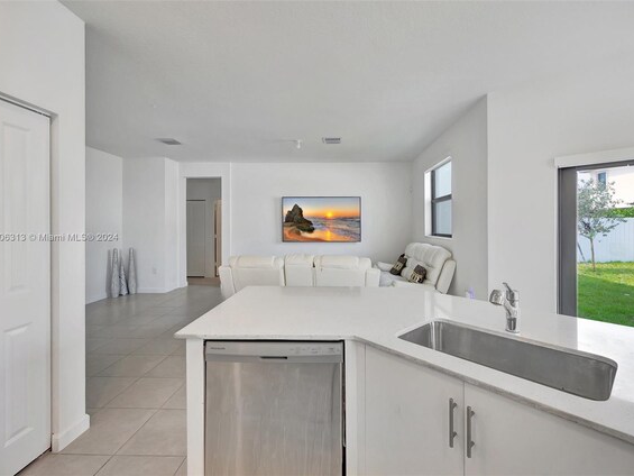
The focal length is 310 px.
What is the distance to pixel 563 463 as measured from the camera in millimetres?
714

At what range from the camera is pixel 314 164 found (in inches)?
254

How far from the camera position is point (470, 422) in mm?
894

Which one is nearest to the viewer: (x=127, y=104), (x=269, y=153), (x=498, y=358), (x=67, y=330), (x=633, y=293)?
(x=498, y=358)

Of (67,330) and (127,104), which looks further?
(127,104)

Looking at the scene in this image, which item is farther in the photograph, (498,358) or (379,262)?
(379,262)

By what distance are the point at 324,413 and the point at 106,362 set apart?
8.81 feet

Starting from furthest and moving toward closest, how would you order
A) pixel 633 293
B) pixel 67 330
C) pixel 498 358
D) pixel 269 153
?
pixel 269 153
pixel 633 293
pixel 67 330
pixel 498 358

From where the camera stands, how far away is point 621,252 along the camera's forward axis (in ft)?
7.92

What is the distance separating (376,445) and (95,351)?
10.6 ft

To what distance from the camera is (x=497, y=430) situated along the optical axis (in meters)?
0.83

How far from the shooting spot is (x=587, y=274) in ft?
8.40

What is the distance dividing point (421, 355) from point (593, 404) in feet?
1.47

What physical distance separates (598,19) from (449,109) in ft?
4.97

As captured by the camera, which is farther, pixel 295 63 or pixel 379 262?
pixel 379 262

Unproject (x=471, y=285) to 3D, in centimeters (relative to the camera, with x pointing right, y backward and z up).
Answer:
(170, -330, -52)

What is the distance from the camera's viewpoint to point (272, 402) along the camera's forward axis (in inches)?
50.8

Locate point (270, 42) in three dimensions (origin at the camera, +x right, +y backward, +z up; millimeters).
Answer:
(-322, -2230, 1396)

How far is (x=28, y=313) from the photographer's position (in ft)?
5.61

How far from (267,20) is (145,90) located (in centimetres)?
171

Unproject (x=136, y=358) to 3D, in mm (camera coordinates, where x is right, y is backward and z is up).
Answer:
(-1728, -3080, -1159)

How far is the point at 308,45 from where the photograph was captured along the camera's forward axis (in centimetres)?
225

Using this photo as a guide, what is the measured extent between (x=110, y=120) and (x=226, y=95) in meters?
1.81
